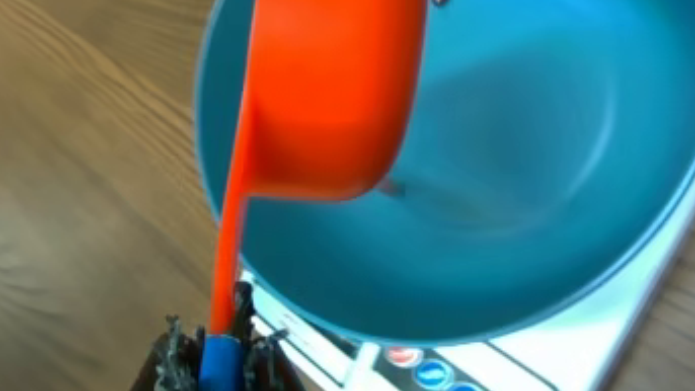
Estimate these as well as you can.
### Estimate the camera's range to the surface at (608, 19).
Somewhere near 0.232 metres.

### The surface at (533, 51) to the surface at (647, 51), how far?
Estimated: 0.036 metres.

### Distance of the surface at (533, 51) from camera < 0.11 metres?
No.

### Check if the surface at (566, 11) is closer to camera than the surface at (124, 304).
Yes.

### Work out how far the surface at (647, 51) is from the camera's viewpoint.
I'd say 0.224 metres.

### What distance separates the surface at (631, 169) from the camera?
I'd estimate 0.223 metres.

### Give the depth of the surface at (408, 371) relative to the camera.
Maybe 0.277 metres.

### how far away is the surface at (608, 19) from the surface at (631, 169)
The distance is about 0.052 metres.

